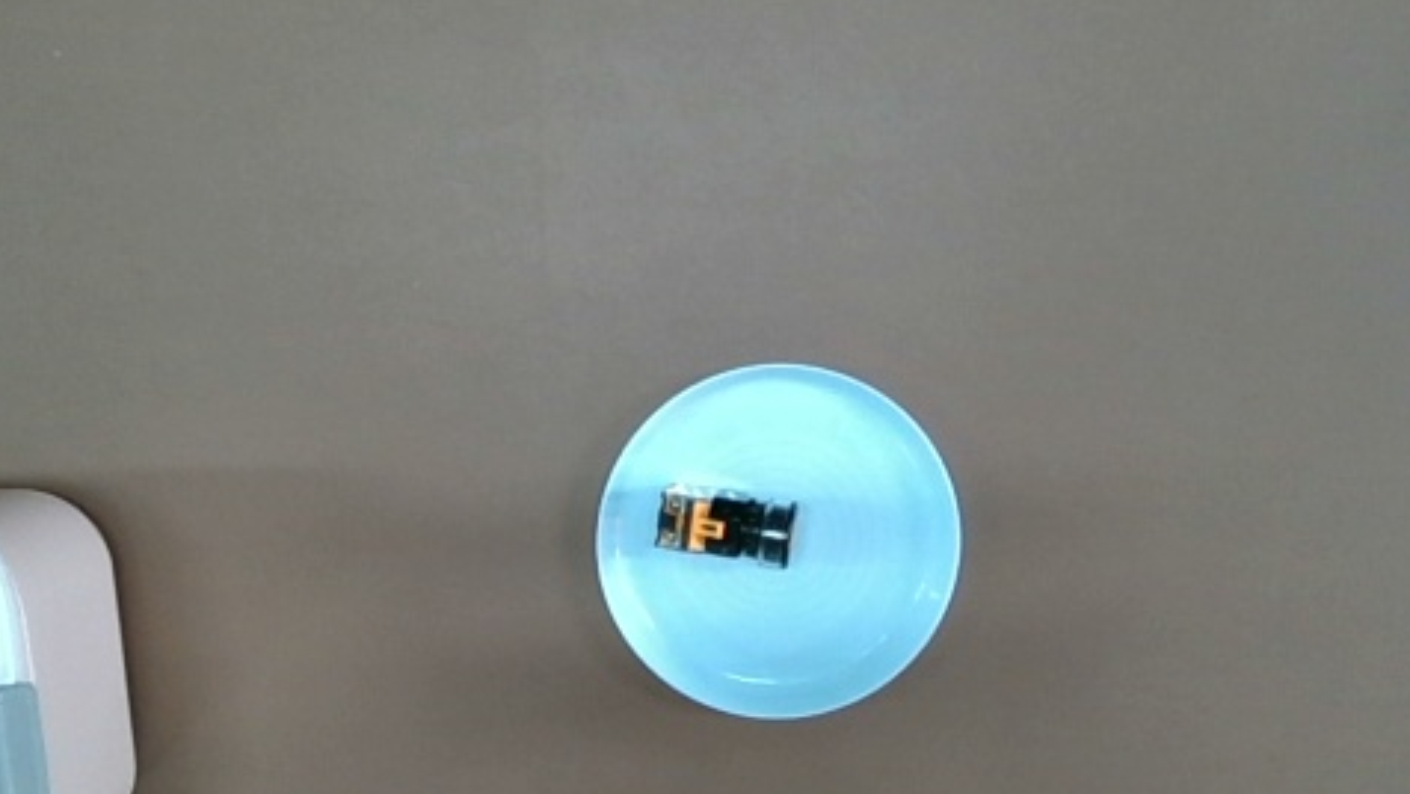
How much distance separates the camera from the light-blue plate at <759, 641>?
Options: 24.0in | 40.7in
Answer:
24.0in
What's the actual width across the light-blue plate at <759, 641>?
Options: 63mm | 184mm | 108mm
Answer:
184mm
